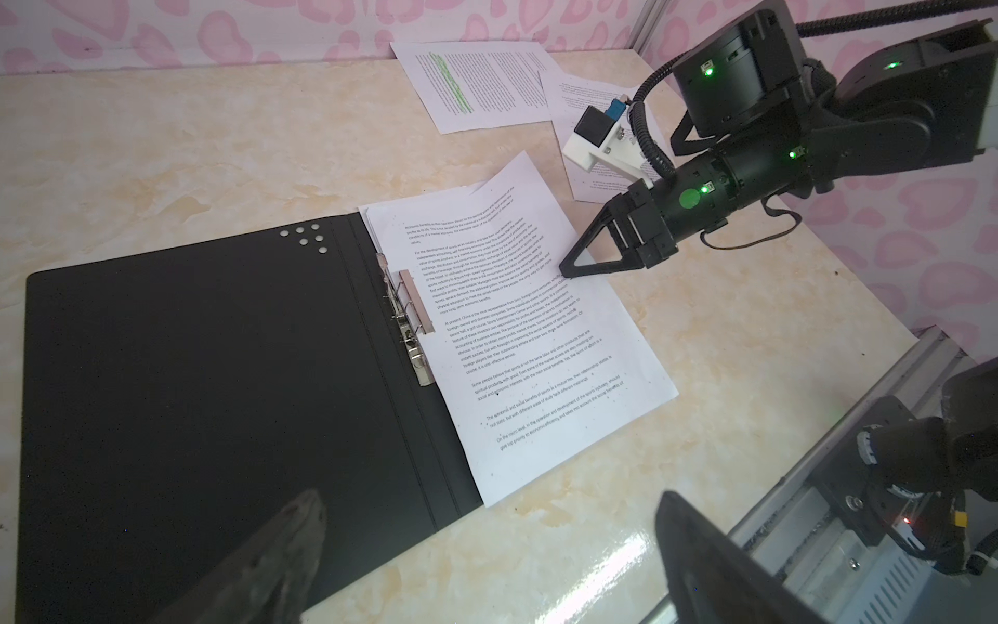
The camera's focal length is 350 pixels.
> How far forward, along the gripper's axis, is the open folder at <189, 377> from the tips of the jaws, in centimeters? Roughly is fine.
17 cm
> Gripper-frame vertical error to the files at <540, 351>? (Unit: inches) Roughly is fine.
4 in down
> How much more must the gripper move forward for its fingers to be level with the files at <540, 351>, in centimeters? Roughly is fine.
24 cm
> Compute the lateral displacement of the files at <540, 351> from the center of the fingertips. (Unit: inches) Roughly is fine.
2 in to the right
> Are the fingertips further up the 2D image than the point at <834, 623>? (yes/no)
yes
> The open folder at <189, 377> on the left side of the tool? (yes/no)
yes
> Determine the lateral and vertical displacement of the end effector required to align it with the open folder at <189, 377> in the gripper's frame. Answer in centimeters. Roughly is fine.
23 cm to the left, 8 cm down
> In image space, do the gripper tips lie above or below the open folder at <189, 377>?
below
